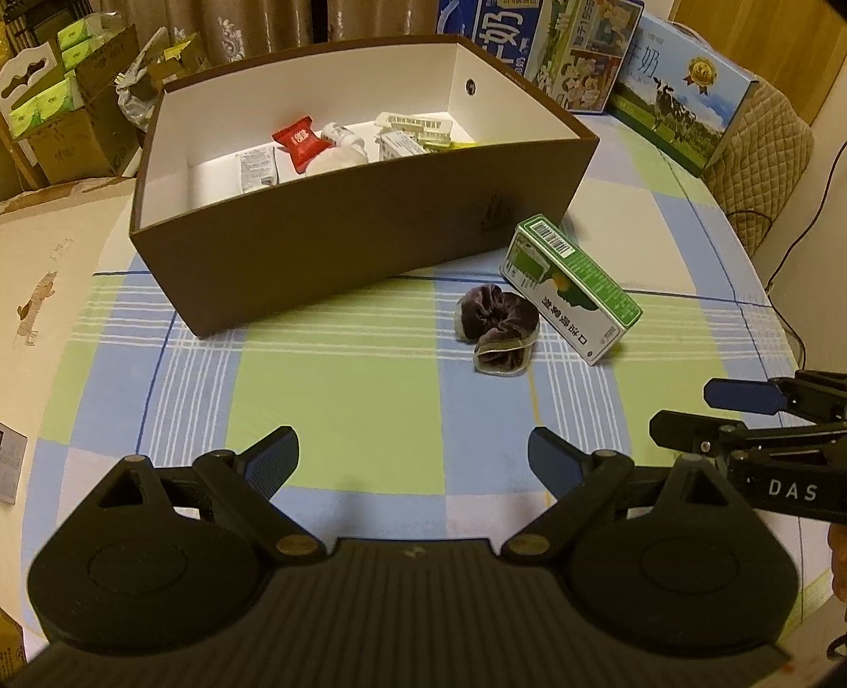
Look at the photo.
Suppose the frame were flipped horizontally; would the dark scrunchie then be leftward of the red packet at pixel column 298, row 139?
yes
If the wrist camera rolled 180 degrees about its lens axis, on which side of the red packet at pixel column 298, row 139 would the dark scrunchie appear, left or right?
left
